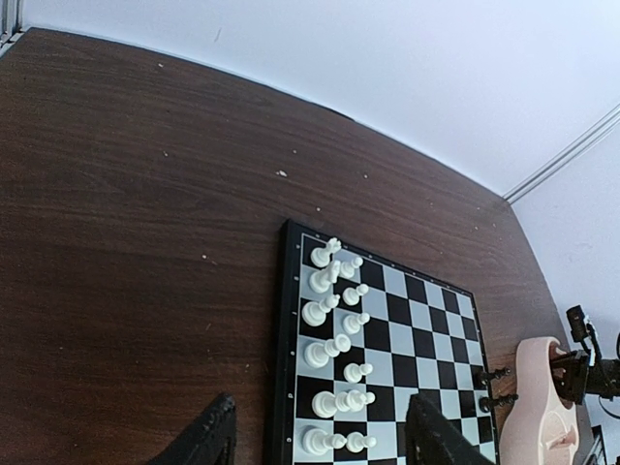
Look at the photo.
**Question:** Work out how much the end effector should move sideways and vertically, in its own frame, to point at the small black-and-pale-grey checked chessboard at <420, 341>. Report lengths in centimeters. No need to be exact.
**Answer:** Move the gripper 10 centimeters right and 13 centimeters down.

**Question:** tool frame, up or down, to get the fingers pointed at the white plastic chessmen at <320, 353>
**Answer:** To aim directly at the white plastic chessmen at <320, 353>, the end effector must shift, in its own frame, down.

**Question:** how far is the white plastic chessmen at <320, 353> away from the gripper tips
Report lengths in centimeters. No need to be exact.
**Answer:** That's about 14 centimeters.

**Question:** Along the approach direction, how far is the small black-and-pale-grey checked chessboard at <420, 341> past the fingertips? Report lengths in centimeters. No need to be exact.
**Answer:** 18 centimeters in the pointing direction.

